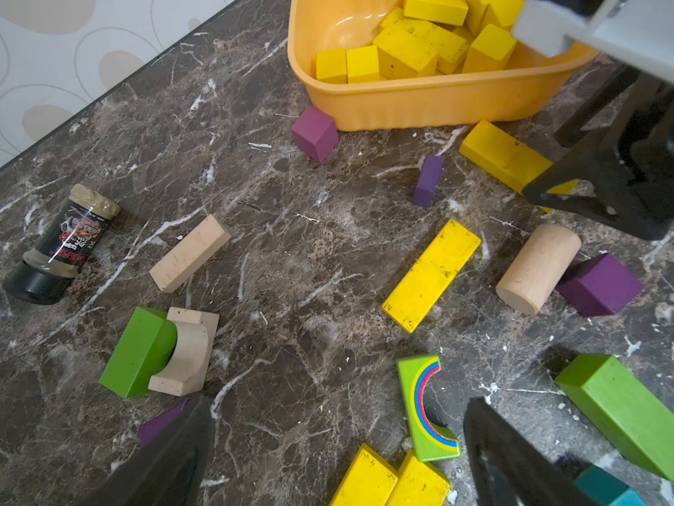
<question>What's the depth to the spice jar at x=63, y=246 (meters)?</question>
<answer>0.261 m.</answer>
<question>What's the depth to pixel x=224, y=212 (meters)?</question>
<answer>0.282 m.</answer>
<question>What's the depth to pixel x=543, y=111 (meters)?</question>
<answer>0.260 m.</answer>
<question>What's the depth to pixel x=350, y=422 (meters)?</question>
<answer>0.219 m.</answer>
